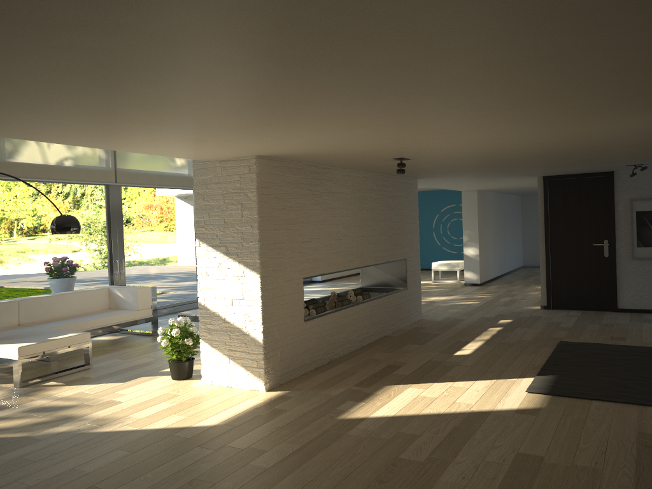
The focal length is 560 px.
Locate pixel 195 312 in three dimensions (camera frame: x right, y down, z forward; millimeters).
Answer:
(-1668, 965, 7196)

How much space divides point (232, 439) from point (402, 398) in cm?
139

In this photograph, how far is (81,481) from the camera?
3110 mm

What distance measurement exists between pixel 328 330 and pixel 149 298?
9.39ft

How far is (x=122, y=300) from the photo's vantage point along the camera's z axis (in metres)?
7.26

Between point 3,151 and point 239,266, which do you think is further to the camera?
point 3,151

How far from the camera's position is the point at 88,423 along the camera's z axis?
13.3 ft

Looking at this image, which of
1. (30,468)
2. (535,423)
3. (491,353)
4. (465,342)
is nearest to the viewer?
(30,468)

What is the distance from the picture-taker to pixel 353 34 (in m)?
1.77

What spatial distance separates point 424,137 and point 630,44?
202cm

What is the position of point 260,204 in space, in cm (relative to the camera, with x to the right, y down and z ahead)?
(-54, -27, 466)

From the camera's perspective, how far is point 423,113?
122 inches

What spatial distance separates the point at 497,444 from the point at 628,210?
555cm

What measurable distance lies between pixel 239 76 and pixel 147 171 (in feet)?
23.3

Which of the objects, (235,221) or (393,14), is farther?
(235,221)

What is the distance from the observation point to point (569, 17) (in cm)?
169

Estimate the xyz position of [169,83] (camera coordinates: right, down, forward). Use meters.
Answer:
(-0.63, -0.62, 2.26)

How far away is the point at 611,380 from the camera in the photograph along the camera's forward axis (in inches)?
180

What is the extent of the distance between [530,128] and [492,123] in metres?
0.42

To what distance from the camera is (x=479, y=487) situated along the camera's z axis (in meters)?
2.87

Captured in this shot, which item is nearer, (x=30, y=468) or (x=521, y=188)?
(x=30, y=468)

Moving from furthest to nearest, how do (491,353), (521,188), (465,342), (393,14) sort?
(521,188) > (465,342) > (491,353) > (393,14)

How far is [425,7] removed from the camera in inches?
61.5
